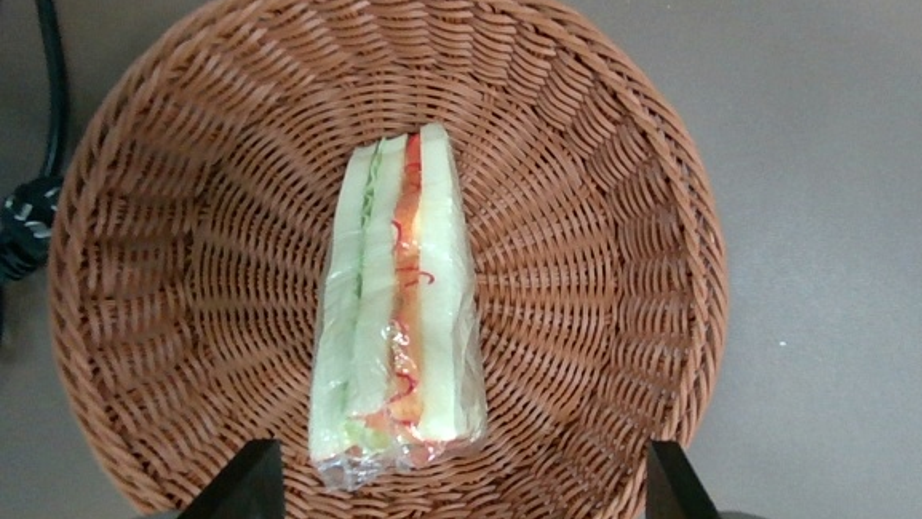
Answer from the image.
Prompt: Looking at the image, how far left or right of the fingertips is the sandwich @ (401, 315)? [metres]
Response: 0.027 m left.

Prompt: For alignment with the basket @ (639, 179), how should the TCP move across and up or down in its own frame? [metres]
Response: 0.069 m right and 0.064 m up.

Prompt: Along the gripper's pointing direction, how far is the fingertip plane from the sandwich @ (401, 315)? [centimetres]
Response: 5.8 cm.

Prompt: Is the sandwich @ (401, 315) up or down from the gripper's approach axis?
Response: Up.

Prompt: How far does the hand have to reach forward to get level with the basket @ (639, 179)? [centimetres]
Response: 12.9 cm.

